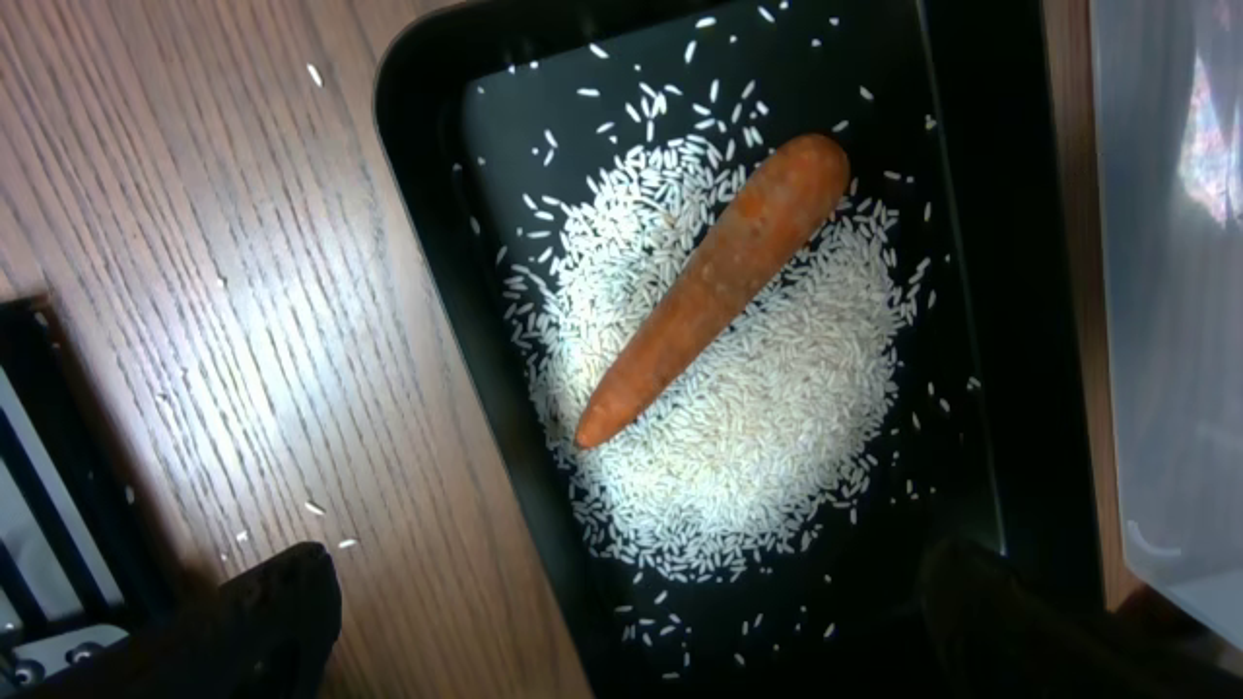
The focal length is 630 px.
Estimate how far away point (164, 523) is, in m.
0.23
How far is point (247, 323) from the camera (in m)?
0.21
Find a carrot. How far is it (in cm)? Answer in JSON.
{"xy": [783, 204], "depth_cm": 19.3}
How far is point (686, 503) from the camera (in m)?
0.24
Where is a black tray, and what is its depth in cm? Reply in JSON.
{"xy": [1003, 465], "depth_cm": 25.3}
